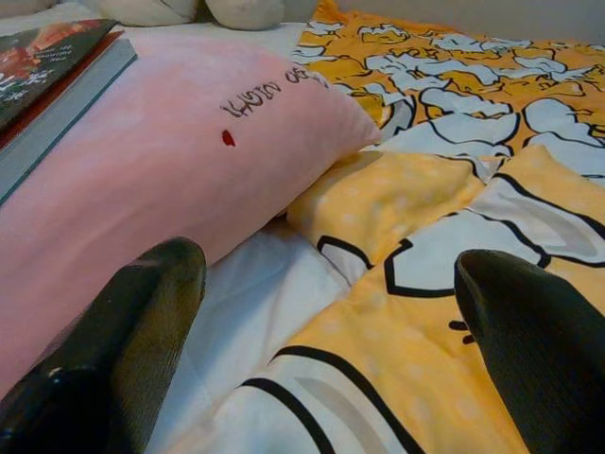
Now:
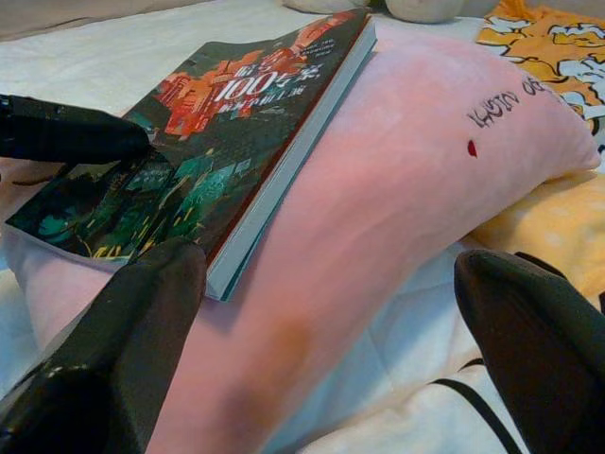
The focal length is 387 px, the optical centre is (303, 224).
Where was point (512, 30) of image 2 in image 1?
[328, 32]
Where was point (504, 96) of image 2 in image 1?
[265, 86]
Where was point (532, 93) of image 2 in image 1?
[296, 81]
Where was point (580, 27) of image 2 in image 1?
[382, 27]
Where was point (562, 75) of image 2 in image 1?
[368, 69]
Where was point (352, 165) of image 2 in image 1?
[78, 172]
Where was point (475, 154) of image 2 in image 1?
[232, 143]
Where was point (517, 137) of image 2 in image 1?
[281, 122]
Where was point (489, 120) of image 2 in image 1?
[247, 110]
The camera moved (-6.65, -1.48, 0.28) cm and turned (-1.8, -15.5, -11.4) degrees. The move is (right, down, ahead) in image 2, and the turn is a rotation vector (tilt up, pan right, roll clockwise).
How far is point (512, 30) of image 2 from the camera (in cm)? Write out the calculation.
Same point in image 1: (328, 32)
Lens distortion: small
With the camera's turn undone = (328, 32) rotated by (1.8, 15.5, 11.4) degrees = (482, 23)
Parallax in x = 482 − 512 = -30 px
Pixels from centre = 482 − 303 = 179 px
Depth = (focal length × move right − pixels from centre × move ahead) / parallax = (387 × (-6.65) − 179 × 0.28) / (-30) = (-2573.55 − 50.12) / (-30) = -2623.67 / (-30) = 87.5 cm
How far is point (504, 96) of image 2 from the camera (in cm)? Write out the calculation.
Same point in image 1: (265, 86)
Lens distortion: small
With the camera's turn undone = (265, 86) rotated by (1.8, 15.5, 11.4) degrees = (400, 75)
Parallax in x = 400 − 504 = -104 px
Pixels from centre = 400 − 303 = 97 px
Depth = (focal length × move right − pixels from centre × move ahead) / parallax = (387 × (-6.65) − 97 × 0.28) / (-104) = (-2573.55 − 27.16) / (-104) = -2600.71 / (-104) = 25.0 cm
